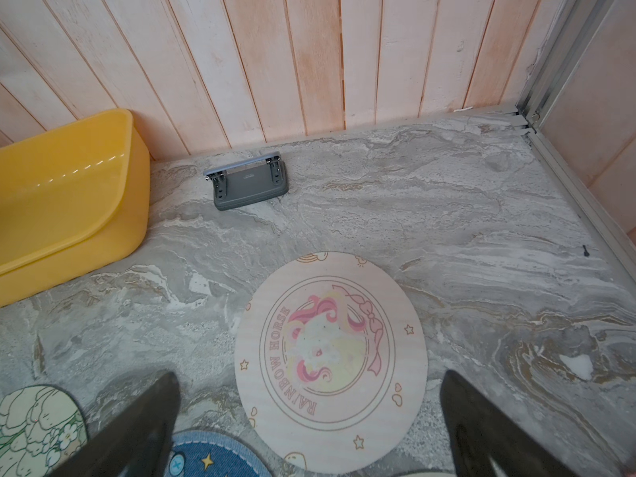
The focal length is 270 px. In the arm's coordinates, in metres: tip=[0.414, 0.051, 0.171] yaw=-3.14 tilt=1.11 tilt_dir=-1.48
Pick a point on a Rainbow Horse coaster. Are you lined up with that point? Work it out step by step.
Rainbow Horse coaster: pixel (331, 361)
Going straight down, the gripper lands at: (347, 422)
Offset right in the image ≈ -0.013 m
Offset up in the image ≈ 0.044 m
Image right, in the arm's axes = (cos(yaw), sin(yaw)) = (cos(-3.14), sin(-3.14)) = (-1.000, -0.002)
Image up, in the arm's axes = (-sin(yaw), cos(yaw)) = (0.002, -1.000)
Move = offset right * image right + offset up * image up = -0.013 * (-1.000, -0.002) + 0.044 * (0.002, -1.000) = (0.013, -0.044) m
Goal = tip + move = (0.414, 0.051) + (0.013, -0.044) = (0.427, 0.007) m
Length of the move = sqrt(0.013^2 + (-0.044)^2) = 0.046 m
Lined up (within 0.02 m)? 0.046 >= 0.02, so no
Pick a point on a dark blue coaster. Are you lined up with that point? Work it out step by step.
Dark blue coaster: pixel (209, 454)
Going straight down, the gripper lands at: (347, 422)
Offset right in the image ≈ -0.117 m
Offset up in the image ≈ -0.022 m
Image right, in the arm's axes = (cos(yaw), sin(yaw)) = (cos(-3.14), sin(-3.14)) = (-1.000, -0.002)
Image up, in the arm's axes = (-sin(yaw), cos(yaw)) = (0.002, -1.000)
Move = offset right * image right + offset up * image up = -0.117 * (-1.000, -0.002) + (-0.022) * (0.002, -1.000) = (0.117, 0.022) m
Goal = tip + move = (0.414, 0.051) + (0.117, 0.022) = (0.531, 0.073) m
Length of the move = sqrt(0.117^2 + 0.022^2) = 0.119 m
Lined up (within 0.02 m)? 0.119 >= 0.02, so no
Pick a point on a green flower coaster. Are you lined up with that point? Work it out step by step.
Green flower coaster: pixel (26, 433)
Going straight down, the gripper lands at: (347, 422)
Offset right in the image ≈ -0.311 m
Offset up in the image ≈ -0.011 m
Image right, in the arm's axes = (cos(yaw), sin(yaw)) = (cos(-3.14), sin(-3.14)) = (-1.000, -0.002)
Image up, in the arm's axes = (-sin(yaw), cos(yaw)) = (0.002, -1.000)
Move = offset right * image right + offset up * image up = -0.311 * (-1.000, -0.002) + (-0.011) * (0.002, -1.000) = (0.311, 0.012) m
Goal = tip + move = (0.414, 0.051) + (0.311, 0.012) = (0.725, 0.063) m
Length of the move = sqrt(0.311^2 + 0.012^2) = 0.311 m
Lined up (within 0.02 m)? 0.311 >= 0.02, so no
